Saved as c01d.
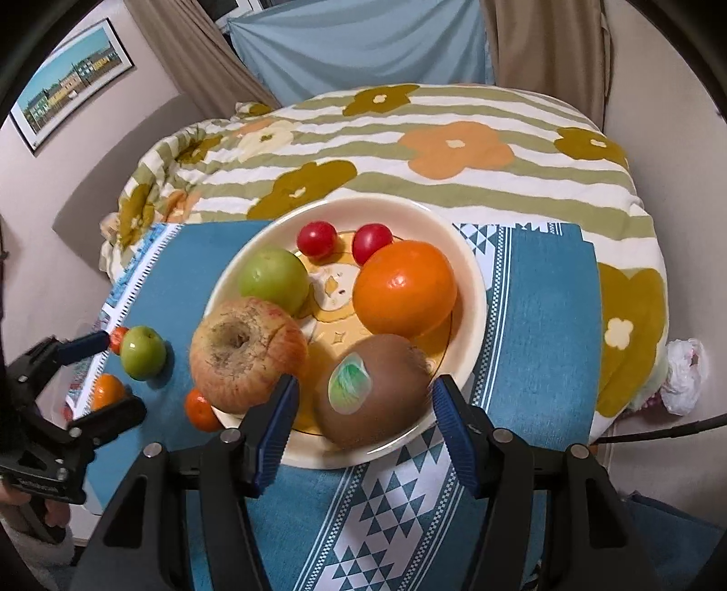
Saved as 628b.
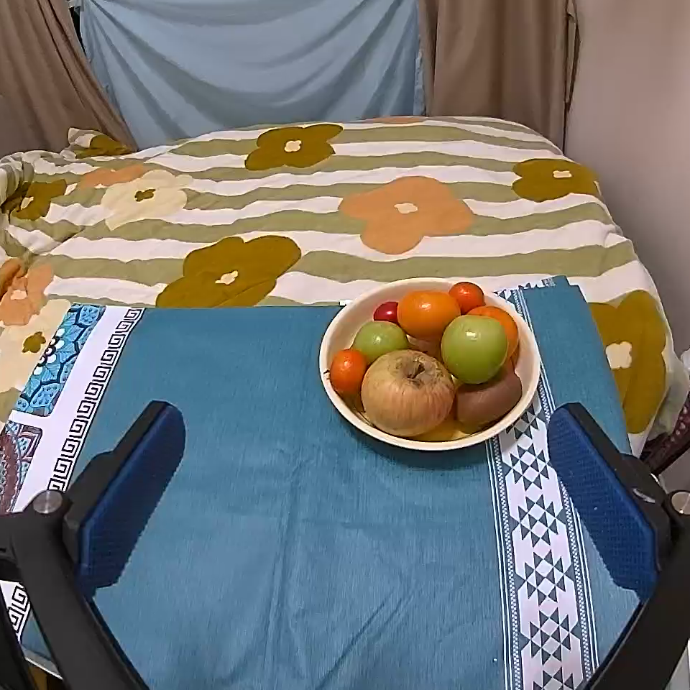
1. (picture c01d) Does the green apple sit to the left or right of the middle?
Left
